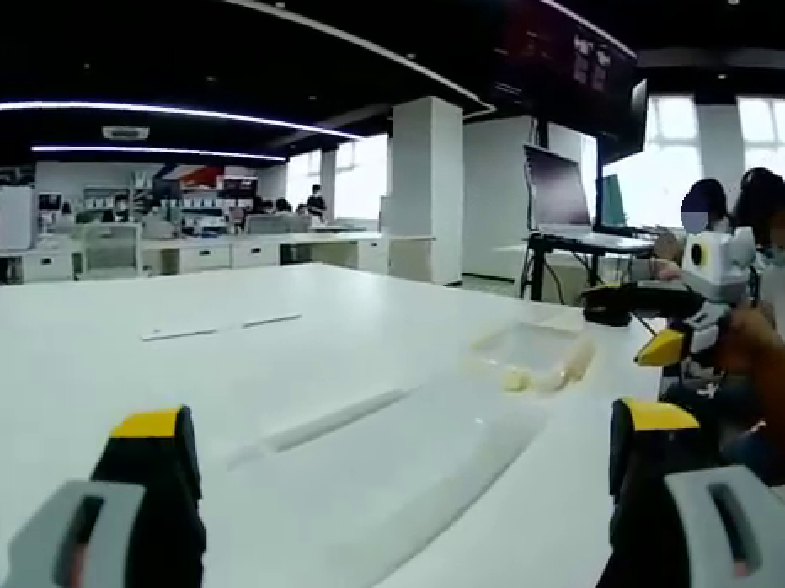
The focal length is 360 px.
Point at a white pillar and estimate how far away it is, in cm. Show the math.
Position in the image: (428, 127)
Endpoints: (389, 191), (462, 191)
Size in pixels = 462 - 389 = 73 px
Actual size: about 100.5 cm
Distance from the camera = focal length * actual size / size in pixels = 360 * 100.5 / 73 = 495.6 cm
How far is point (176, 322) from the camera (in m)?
0.525
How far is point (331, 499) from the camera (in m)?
0.189
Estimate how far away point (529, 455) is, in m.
0.235
